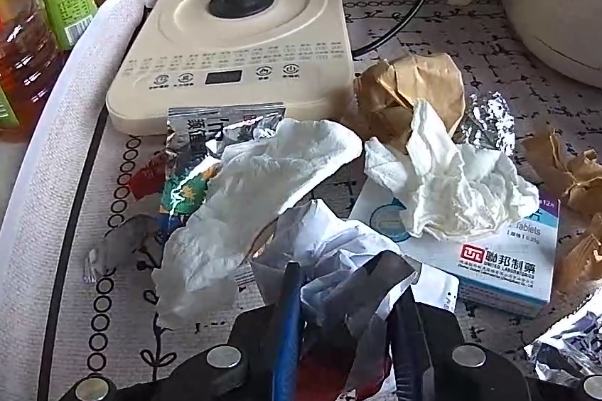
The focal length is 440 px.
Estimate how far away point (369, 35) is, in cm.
36.7
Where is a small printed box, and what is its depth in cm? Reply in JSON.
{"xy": [502, 269], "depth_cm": 18.8}
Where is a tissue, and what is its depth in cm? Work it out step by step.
Pixel: (458, 193)
Opposite edges: (411, 130), (490, 233)
Size in pixels = sqrt((490 - 411)**2 + (233 - 130)**2) = 130 px
Physical size ~ 6.1 cm
Distance from the camera = focal length * physical size / size in pixels = 440 * 6.1 / 130 = 20.6 cm
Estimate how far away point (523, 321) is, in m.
0.194
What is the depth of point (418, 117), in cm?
21.1
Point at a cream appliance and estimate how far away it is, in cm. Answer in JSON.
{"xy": [261, 35], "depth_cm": 31.2}
